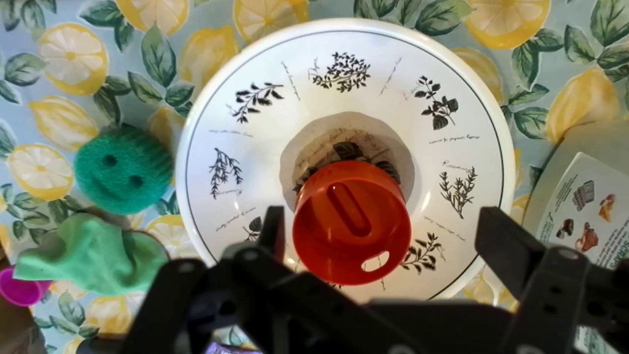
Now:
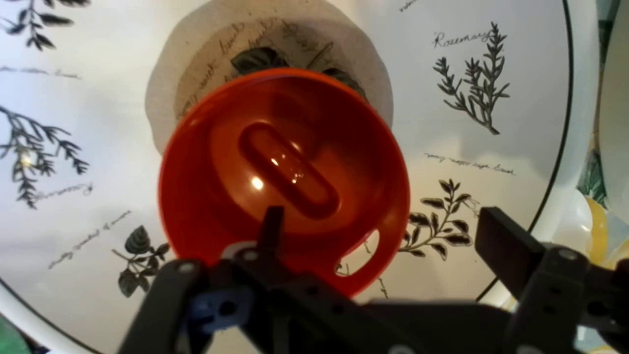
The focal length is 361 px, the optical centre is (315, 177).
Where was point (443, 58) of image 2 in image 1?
[445, 172]
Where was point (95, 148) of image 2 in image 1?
[248, 172]
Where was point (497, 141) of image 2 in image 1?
[461, 222]
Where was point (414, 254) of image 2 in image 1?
[403, 267]
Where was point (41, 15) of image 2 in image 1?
[248, 108]
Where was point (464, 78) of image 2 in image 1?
[453, 185]
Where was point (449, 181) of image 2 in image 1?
[432, 234]
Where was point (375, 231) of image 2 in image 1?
[387, 250]
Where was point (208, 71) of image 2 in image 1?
[319, 147]
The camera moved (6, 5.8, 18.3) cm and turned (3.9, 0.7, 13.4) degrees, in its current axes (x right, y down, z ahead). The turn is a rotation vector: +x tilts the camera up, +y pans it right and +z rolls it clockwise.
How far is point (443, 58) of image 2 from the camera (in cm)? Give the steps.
Same point in image 1: (445, 172)
Lens distortion: small
Corrected for the turn = (445, 172) rotated by (-3.9, -0.7, -13.4) degrees = (438, 167)
Disparity in y = 167 - 58 = 109 px
Pixels from centre = 167 - 177 = -10 px
Depth = (focal length · move down - pixels from centre · move ahead) / disparity = (361 · 5.8 - (-10) · 18.3) / 109 = (2093.8 - (-183)) / 109 = 2276.8 / 109 = 20.9 cm
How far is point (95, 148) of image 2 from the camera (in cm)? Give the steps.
Same point in image 1: (248, 172)
Lens distortion: small
Corrected for the turn = (248, 172) rotated by (-3.9, -0.7, -13.4) degrees = (247, 213)
Disparity in x = 247 - 95 = 152 px
Pixels from centre = 247 - 315 = -68 px
Depth = (focal length · move right - pixels from centre · move ahead) / disparity = (361 · 6 - (-68) · 18.3) / 152 = (2166 - (-1244.4)) / 152 = 3410.4 / 152 = 22.4 cm
